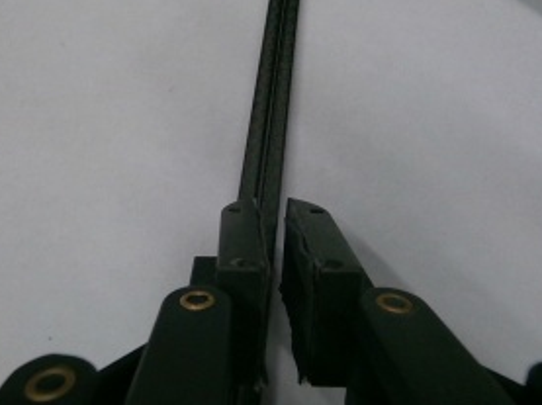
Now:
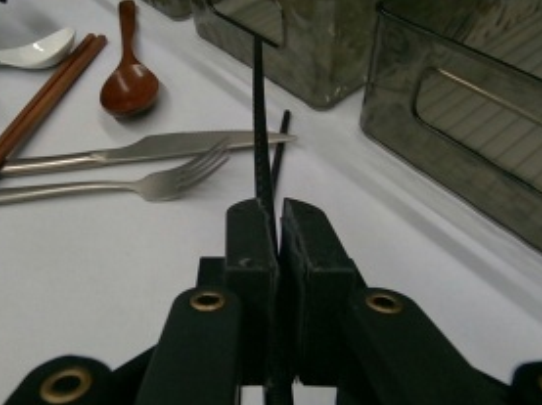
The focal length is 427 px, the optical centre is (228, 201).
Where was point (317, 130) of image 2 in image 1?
out of view
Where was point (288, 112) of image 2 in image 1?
out of view
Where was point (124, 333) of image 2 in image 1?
[72, 157]
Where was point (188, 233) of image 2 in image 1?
[152, 10]
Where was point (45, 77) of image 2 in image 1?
out of view
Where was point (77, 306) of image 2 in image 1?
out of view
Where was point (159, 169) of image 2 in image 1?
out of view
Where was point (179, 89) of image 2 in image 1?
out of view
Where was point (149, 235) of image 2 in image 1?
[92, 17]
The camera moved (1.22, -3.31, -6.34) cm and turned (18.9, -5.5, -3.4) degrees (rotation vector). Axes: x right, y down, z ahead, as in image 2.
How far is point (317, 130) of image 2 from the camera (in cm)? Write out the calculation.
Same point in image 1: out of view, so can't triangulate
Depth by eye ~ 26.3 cm
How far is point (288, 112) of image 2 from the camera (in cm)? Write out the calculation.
Same point in image 1: out of view, so can't triangulate
Depth by eye ~ 27.2 cm
